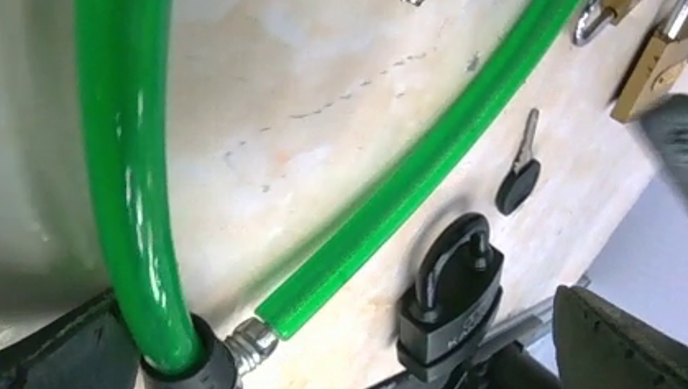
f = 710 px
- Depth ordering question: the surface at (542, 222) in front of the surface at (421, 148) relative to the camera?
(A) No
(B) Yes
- (A)
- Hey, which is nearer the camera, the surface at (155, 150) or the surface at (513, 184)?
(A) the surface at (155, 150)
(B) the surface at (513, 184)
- (A)
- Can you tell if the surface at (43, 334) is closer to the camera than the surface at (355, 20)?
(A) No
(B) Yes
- (B)
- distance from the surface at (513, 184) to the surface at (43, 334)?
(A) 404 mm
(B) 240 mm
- (B)
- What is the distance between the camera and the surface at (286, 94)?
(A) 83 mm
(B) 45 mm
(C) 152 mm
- (C)
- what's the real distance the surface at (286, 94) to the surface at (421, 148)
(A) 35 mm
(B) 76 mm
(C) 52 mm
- (B)
